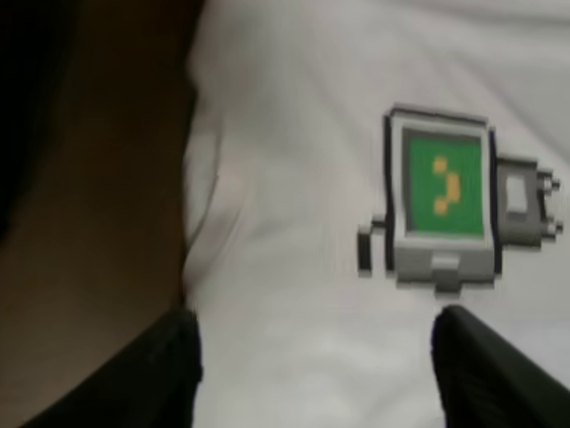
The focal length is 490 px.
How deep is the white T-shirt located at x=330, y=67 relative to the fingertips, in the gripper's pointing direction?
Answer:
Around 22.0 cm.
